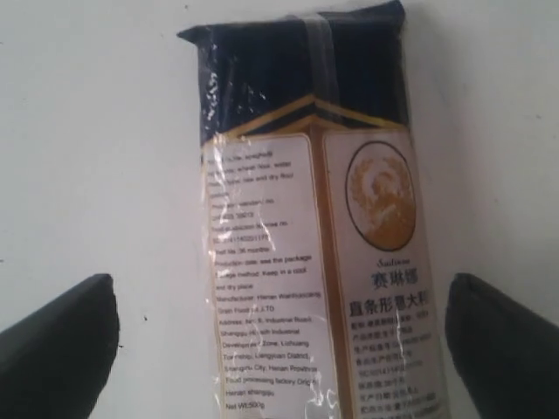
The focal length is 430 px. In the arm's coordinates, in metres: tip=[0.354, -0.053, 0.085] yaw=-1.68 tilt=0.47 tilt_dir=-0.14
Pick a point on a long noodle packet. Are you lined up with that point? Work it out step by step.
Long noodle packet: at (320, 298)
Going straight down, the gripper lands at: (280, 288)
Offset right in the picture ≈ 0.014 m
Offset up in the picture ≈ -0.003 m
Picture right, in the arm's axes = (cos(yaw), sin(yaw)) = (cos(-1.68), sin(-1.68)) = (-0.109, -0.994)
Picture up, in the arm's axes = (-sin(yaw), cos(yaw)) = (0.994, -0.109)
Move = offset right × picture right + offset up × picture up = 0.014 × (-0.109, -0.994) + (-0.003) × (0.994, -0.109) = (-0.005, -0.014) m
Goal = tip + move = (0.354, -0.053) + (-0.005, -0.014) = (0.349, -0.067) m
Length of the move = √((-0.005)² + (-0.014)²) = 0.015 m
Lined up (within 0.02 m)? 0.015 < 0.02, so yes
